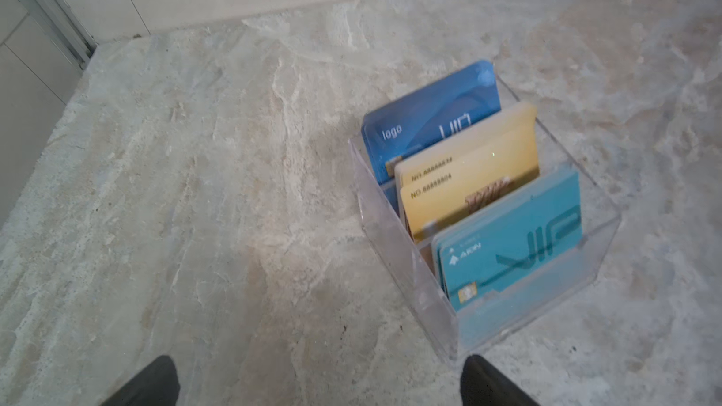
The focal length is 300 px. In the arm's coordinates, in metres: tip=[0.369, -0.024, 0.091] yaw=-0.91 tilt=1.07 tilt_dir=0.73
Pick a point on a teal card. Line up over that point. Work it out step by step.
Teal card: at (514, 235)
Where the gripper would land: (334, 392)
Offset right in the picture ≈ 0.100 m
Offset up in the picture ≈ 0.060 m
Picture right, in the arm's axes = (cos(yaw), sin(yaw)) = (cos(-0.91), sin(-0.91)) = (0.614, -0.790)
Picture up, in the arm's axes = (-sin(yaw), cos(yaw)) = (0.790, 0.614)
Move = offset right · picture right + offset up · picture up = 0.100 · (0.614, -0.790) + 0.060 · (0.790, 0.614) = (0.109, -0.042) m
New position = tip + move = (0.369, -0.024) + (0.109, -0.042) = (0.478, -0.066) m
Distance to move = √(0.109² + (-0.042)²) = 0.117 m
Lined up before the move (within 0.02 m)? 0.117 ≥ 0.02, so no
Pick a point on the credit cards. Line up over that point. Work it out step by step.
Credit cards: at (466, 176)
Where the gripper would land: (334, 392)
Offset right in the picture ≈ 0.079 m
Offset up in the picture ≈ 0.089 m
Picture right, in the arm's axes = (cos(yaw), sin(yaw)) = (cos(-0.91), sin(-0.91)) = (0.614, -0.790)
Picture up, in the arm's axes = (-sin(yaw), cos(yaw)) = (0.790, 0.614)
Move = offset right · picture right + offset up · picture up = 0.079 · (0.614, -0.790) + 0.089 · (0.790, 0.614) = (0.119, -0.008) m
New position = tip + move = (0.369, -0.024) + (0.119, -0.008) = (0.488, -0.032) m
Distance to move = √(0.119² + (-0.008)²) = 0.119 m
Lined up before the move (within 0.02 m)? 0.119 ≥ 0.02, so no
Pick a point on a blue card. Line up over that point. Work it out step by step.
Blue card: at (437, 120)
Where the gripper would land: (334, 392)
Offset right in the picture ≈ 0.070 m
Offset up in the picture ≈ 0.121 m
Picture right, in the arm's axes = (cos(yaw), sin(yaw)) = (cos(-0.91), sin(-0.91)) = (0.614, -0.790)
Picture up, in the arm's axes = (-sin(yaw), cos(yaw)) = (0.790, 0.614)
Move = offset right · picture right + offset up · picture up = 0.070 · (0.614, -0.790) + 0.121 · (0.790, 0.614) = (0.139, 0.019) m
New position = tip + move = (0.369, -0.024) + (0.139, 0.019) = (0.508, -0.005) m
Distance to move = √(0.139² + 0.019²) = 0.140 m
Lined up before the move (within 0.02 m)? 0.140 ≥ 0.02, so no
